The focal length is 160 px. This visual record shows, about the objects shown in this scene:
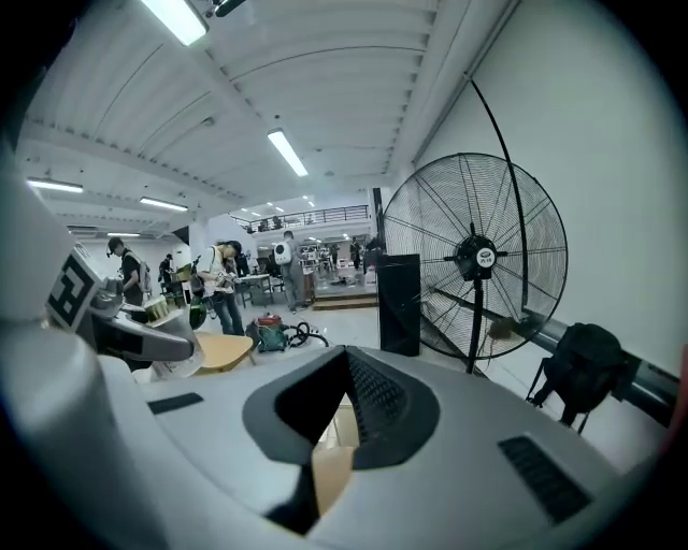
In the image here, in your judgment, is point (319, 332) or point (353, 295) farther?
point (353, 295)

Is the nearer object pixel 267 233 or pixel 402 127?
pixel 402 127

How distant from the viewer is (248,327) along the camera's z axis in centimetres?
175.5

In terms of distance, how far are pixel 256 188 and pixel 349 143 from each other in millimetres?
2588

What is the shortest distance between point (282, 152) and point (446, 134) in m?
2.050

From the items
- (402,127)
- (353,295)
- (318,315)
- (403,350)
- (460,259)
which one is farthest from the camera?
(353,295)

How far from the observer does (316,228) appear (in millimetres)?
4627

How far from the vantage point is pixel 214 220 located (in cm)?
416.9

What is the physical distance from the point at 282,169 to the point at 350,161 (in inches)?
54.96

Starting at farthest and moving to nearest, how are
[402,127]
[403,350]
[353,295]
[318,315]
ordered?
[353,295], [318,315], [402,127], [403,350]

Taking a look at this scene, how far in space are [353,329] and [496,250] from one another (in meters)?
2.193

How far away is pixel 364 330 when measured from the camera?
232.2cm

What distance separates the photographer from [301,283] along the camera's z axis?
3311 mm

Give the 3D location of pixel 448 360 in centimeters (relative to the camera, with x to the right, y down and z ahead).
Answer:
(100.1, 90.1, 138.8)

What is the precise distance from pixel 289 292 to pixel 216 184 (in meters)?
2.992

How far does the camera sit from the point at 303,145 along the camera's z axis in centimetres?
221.1

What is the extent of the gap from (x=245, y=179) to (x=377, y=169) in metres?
2.934

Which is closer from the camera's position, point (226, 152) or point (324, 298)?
point (226, 152)

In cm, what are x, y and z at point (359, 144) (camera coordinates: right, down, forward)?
(16.0, -214.5, 233.5)

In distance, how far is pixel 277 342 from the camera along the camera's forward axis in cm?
186.4

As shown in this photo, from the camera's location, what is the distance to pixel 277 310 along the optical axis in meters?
3.430

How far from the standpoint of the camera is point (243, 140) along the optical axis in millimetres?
1768

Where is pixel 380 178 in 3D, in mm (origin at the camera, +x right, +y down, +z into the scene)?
(714, -2218, 3550)
